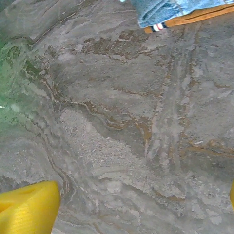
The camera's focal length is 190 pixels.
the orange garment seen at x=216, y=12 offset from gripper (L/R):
right 8 cm
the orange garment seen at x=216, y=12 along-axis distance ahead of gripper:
17 cm
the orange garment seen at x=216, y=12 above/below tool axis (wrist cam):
up 9 cm
